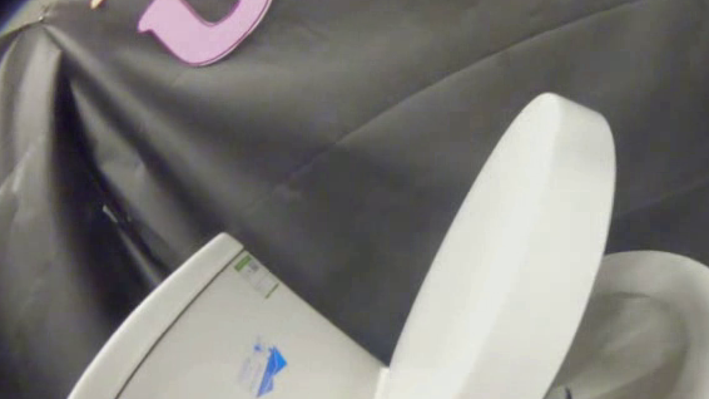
I wonder if point column 432, row 138 is further away from the camera than point column 253, row 336.
=> yes
I wonder if point column 272, row 128 is further away from the camera than point column 669, row 19.
=> yes
I wonder if point column 168, row 325 is further away from the camera than point column 633, row 10.
=> no
